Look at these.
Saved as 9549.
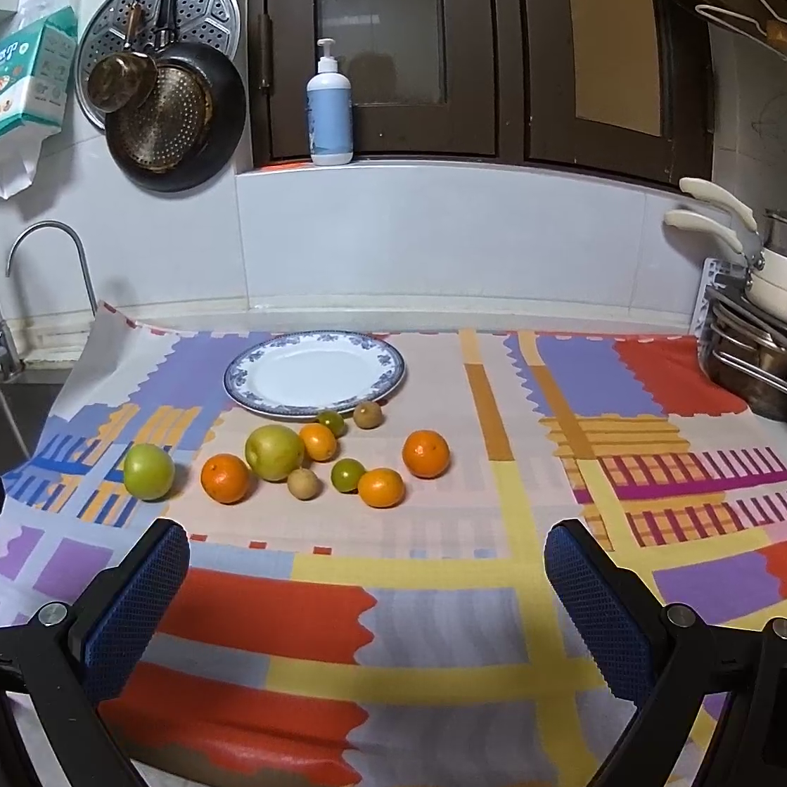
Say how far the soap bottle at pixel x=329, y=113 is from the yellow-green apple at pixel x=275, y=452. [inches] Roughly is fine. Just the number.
17
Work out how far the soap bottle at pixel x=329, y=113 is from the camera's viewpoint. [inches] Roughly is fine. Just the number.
19
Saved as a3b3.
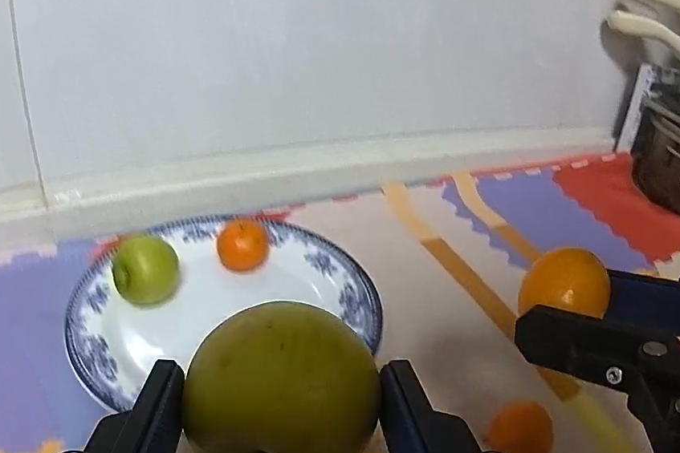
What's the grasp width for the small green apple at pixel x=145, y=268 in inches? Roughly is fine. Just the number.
2
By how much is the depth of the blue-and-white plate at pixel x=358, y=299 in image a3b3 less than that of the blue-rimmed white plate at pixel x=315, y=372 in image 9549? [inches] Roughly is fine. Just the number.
7
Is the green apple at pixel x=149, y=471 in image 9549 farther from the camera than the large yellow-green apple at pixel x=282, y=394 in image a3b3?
Yes.
